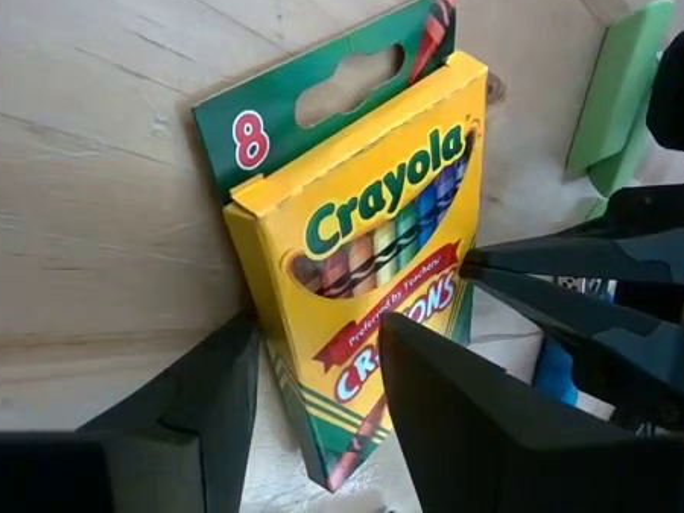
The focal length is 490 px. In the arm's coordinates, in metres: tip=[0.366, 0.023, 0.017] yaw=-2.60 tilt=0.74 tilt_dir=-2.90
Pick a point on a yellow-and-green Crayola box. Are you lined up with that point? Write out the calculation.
Yellow-and-green Crayola box: at (351, 225)
Going straight down, the gripper lands at: (318, 330)
Offset right in the image: about 0.008 m
Offset up in the image: about 0.025 m
Image right, in the arm's axes = (cos(yaw), sin(yaw)) = (cos(-2.60), sin(-2.60)) = (-0.857, -0.516)
Image up, in the arm's axes = (-sin(yaw), cos(yaw)) = (0.516, -0.857)
Move = offset right * image right + offset up * image up = 0.008 * (-0.857, -0.516) + 0.025 * (0.516, -0.857) = (0.006, -0.026) m
Goal = tip + move = (0.366, 0.023) + (0.006, -0.026) = (0.372, -0.003) m
Distance to move = sqrt(0.006^2 + (-0.026)^2) = 0.027 m
Lined up (within 0.02 m)? 0.027 >= 0.02, so no
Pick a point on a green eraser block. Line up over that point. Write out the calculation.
Green eraser block: at (625, 67)
Going straight down, the gripper lands at: (318, 330)
Offset right in the image: about 0.137 m
Offset up in the image: about 0.039 m
Image right, in the arm's axes = (cos(yaw), sin(yaw)) = (cos(-2.60), sin(-2.60)) = (-0.857, -0.516)
Image up, in the arm's axes = (-sin(yaw), cos(yaw)) = (0.516, -0.857)
Move = offset right * image right + offset up * image up = 0.137 * (-0.857, -0.516) + 0.039 * (0.516, -0.857) = (-0.097, -0.104) m
Goal = tip + move = (0.366, 0.023) + (-0.097, -0.104) = (0.269, -0.081) m
Distance to move = sqrt((-0.097)^2 + (-0.104)^2) = 0.142 m
Lined up to begin with (within 0.02 m)? 0.142 >= 0.02, so no
